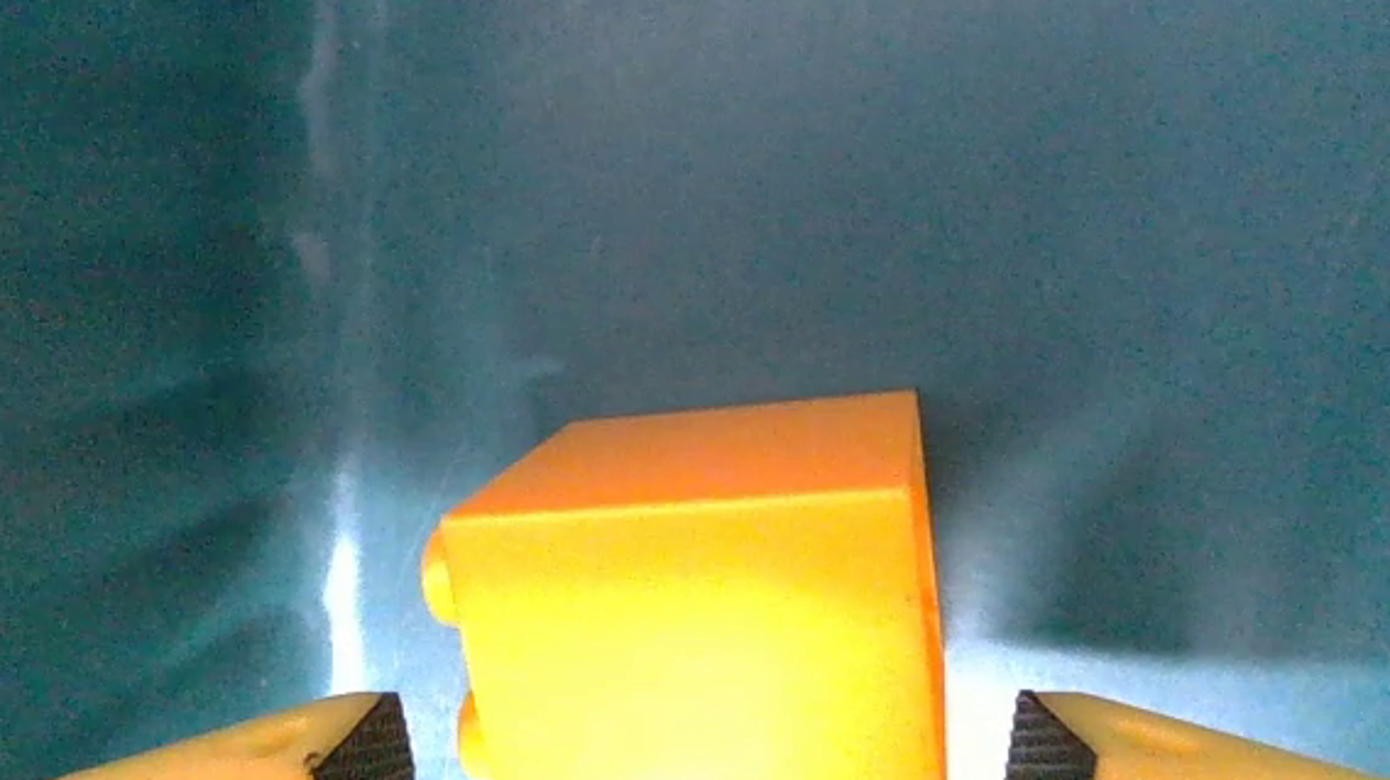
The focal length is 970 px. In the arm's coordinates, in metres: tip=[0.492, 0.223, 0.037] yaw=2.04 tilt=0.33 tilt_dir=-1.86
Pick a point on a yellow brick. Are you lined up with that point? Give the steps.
Yellow brick: pixel (706, 624)
Going straight down, the gripper lands at: (711, 740)
Error right in the picture ≈ 0.003 m
Error up in the picture ≈ 0.019 m
Picture right, in the arm's axes = (cos(yaw), sin(yaw)) = (cos(2.04), sin(2.04)) = (-0.452, 0.892)
Picture up, in the arm's axes = (-sin(yaw), cos(yaw)) = (-0.892, -0.452)
Move = error right × picture right + error up × picture up = 0.003 × (-0.452, 0.892) + 0.019 × (-0.892, -0.452) = (-0.018, -0.006) m
Target = tip + move = (0.492, 0.223) + (-0.018, -0.006) = (0.474, 0.217) m
Length of the move = √((-0.018)² + (-0.006)²) = 0.019 m
Lined up (within 0.02 m)? 0.019 < 0.02, so yes
